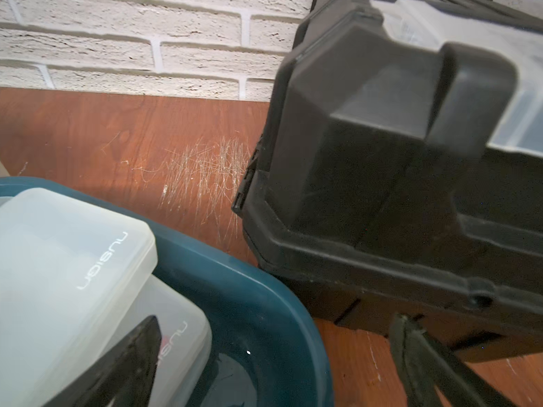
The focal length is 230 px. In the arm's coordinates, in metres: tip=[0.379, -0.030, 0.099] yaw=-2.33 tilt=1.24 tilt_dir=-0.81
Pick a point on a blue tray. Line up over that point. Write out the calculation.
Blue tray: pixel (267, 367)
Going straight down, the gripper lands at: (262, 366)
Error right in the image ~ 0.004 m
Error up in the image ~ -0.001 m
Image right, in the arm's axes = (cos(yaw), sin(yaw)) = (cos(-2.33), sin(-2.33)) = (-0.688, -0.725)
Image up, in the arm's axes = (-sin(yaw), cos(yaw)) = (0.725, -0.688)
Move = error right * image right + error up * image up = 0.004 * (-0.688, -0.725) + (-0.001) * (0.725, -0.688) = (-0.003, -0.002) m
Goal = tip + move = (0.379, -0.030) + (-0.003, -0.002) = (0.376, -0.032) m
Length of the move = sqrt((-0.003)**2 + (-0.002)**2) = 0.004 m
Lined up before moving (within 0.02 m)? 0.004 < 0.02, so yes
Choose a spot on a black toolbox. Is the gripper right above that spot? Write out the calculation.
Black toolbox: pixel (394, 217)
Going straight down, the gripper lands at: (262, 366)
Error right in the image ~ 0.038 m
Error up in the image ~ 0.025 m
Image right, in the arm's axes = (cos(yaw), sin(yaw)) = (cos(-2.33), sin(-2.33)) = (-0.688, -0.725)
Image up, in the arm's axes = (-sin(yaw), cos(yaw)) = (0.725, -0.688)
Move = error right * image right + error up * image up = 0.038 * (-0.688, -0.725) + 0.025 * (0.725, -0.688) = (-0.008, -0.045) m
Goal = tip + move = (0.379, -0.030) + (-0.008, -0.045) = (0.371, -0.075) m
Length of the move = sqrt((-0.008)**2 + (-0.045)**2) = 0.046 m
Lined up (within 0.02 m)? 0.046 >= 0.02, so no
